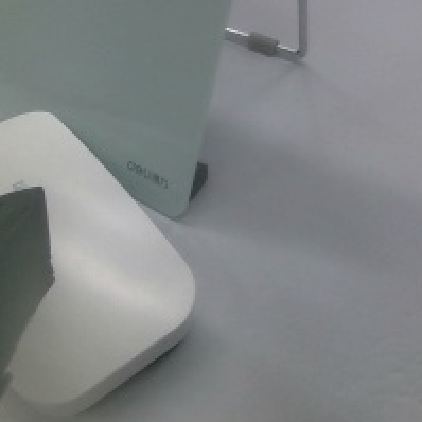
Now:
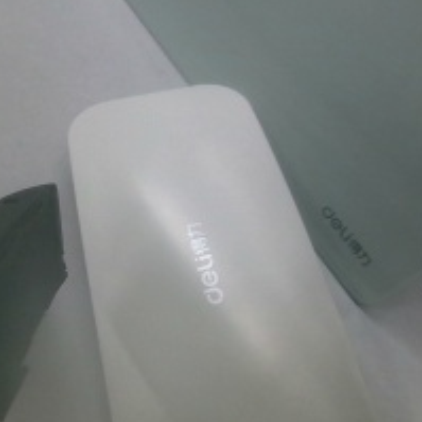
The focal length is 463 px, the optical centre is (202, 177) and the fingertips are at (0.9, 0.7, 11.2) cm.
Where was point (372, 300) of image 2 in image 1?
[181, 211]
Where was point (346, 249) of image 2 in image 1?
[150, 183]
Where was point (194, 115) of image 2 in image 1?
[12, 134]
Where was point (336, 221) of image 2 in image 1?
[138, 168]
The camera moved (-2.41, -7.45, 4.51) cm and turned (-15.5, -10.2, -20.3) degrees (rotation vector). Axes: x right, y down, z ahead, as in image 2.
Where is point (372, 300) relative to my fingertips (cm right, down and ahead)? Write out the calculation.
Same point in image 1: (181, 211)
Lens distortion: small
With the camera's turn undone = (181, 211) rotated by (15.5, 10.2, 20.3) degrees = (275, 92)
Shift in y = 92 − 300 = -208 px
Pixels from centre = 92 − 177 = -85 px
Depth = (focal length × move down − pixels from centre × move ahead) ÷ shift = (463 × (-7.45) − (-85) × 4.51) ÷ (-208) = (-3449.35 − (-383.35)) ÷ (-208) = -3066 ÷ (-208) = 14.7 cm
Right of the camera = (x − centre x) × depth ÷ focal length = (372 − 202) × 14.7 ÷ 463 = 5.4 cm
Down from the camera = (y − centre y) × depth ÷ focal length = (300 − 177) × 14.7 ÷ 463 = 3.9 cm
Offset = (right, down, depth) − fingertips = (5.4, 3.9, 14.7) − (0.9, 0.7, 11.2) = (4.5, 3.2, 3.5) cm
Is that point where the fingertips would close? no
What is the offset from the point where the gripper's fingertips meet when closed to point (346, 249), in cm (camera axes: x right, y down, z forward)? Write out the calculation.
Same point in image 1: (150, 183)
Lens distortion: small
With the camera's turn undone = (150, 183) rotated by (15.5, 10.2, 20.3) degrees = (255, 53)
Shift in y = 53 − 249 = -196 px
Pixels from centre = 53 − 177 = -124 px
Depth = (focal length × move down − pixels from centre × move ahead) ÷ shift = (463 × (-7.45) − (-124) × 4.51) ÷ (-196) = (-3449.35 − (-559.24)) ÷ (-196) = -2890.11 ÷ (-196) = 14.7 cm
Right of the camera = (x − centre x) × depth ÷ focal length = (346 − 202) × 14.7 ÷ 463 = 4.6 cm
Down from the camera = (y − centre y) × depth ÷ focal length = (249 − 177) × 14.7 ÷ 463 = 2.3 cm
Offset = (right, down, depth) − fingertips = (4.6, 2.3, 14.7) − (0.9, 0.7, 11.2) = (3.7, 1.6, 3.5) cm
Is that point where the fingertips would close? no
